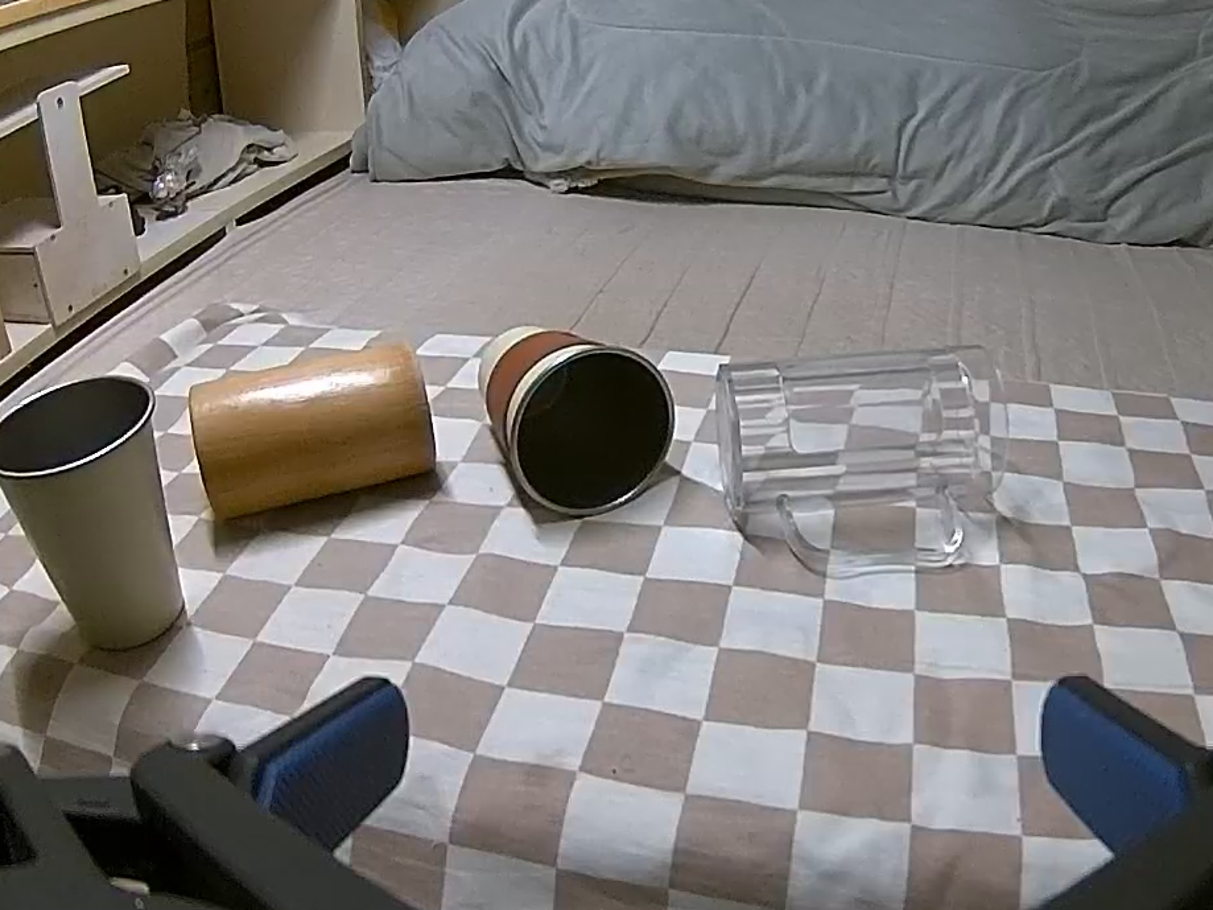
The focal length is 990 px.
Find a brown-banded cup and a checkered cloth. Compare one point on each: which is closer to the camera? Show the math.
Brown-banded cup: at (578, 421), depth ≈ 47.0 cm
Checkered cloth: at (712, 687), depth ≈ 37.8 cm
Comparison: 37.8 < 47.0
Closer to the camera: checkered cloth
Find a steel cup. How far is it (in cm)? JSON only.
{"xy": [91, 507], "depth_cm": 33.3}
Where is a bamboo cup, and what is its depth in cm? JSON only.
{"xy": [309, 443], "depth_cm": 44.8}
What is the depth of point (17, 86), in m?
0.706
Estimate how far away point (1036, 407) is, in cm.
56.3
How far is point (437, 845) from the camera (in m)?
0.319
